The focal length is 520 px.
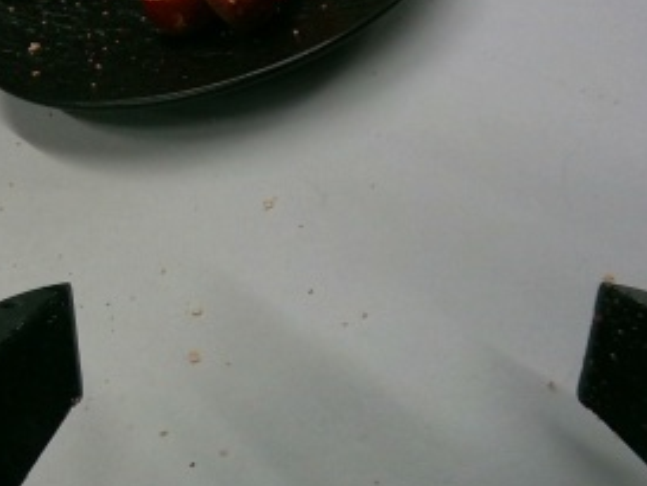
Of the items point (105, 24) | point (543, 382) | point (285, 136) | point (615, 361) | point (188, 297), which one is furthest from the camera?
point (105, 24)

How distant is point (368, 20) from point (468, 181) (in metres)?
0.060

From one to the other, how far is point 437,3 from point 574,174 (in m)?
0.095

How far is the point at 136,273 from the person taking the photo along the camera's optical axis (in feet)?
0.481

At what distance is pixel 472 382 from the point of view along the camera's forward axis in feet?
0.380

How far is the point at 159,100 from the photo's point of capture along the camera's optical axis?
0.157m

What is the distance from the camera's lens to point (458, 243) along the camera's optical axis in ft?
0.451

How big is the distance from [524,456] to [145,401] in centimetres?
8.6

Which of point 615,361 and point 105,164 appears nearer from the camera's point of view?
point 615,361

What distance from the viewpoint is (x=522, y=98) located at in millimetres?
165

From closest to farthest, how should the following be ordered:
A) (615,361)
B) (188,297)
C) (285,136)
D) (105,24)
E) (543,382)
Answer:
(615,361)
(543,382)
(188,297)
(285,136)
(105,24)

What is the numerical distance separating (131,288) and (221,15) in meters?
0.101

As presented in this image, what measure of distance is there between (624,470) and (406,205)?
0.078 m

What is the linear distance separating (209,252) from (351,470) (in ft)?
0.234

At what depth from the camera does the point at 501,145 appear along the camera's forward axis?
15.5cm

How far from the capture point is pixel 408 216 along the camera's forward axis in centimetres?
14.5

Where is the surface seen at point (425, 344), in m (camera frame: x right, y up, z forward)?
(0.024, -0.024, 0.123)

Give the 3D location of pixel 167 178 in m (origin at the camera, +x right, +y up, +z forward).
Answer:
(-0.052, 0.021, 0.168)

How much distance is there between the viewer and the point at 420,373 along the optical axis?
0.119 meters

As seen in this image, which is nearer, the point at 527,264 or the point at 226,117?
the point at 527,264

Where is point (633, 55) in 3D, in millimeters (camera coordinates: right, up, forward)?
(96, 58, 168)

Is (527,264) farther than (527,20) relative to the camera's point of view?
No

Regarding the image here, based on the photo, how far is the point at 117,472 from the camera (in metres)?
0.114
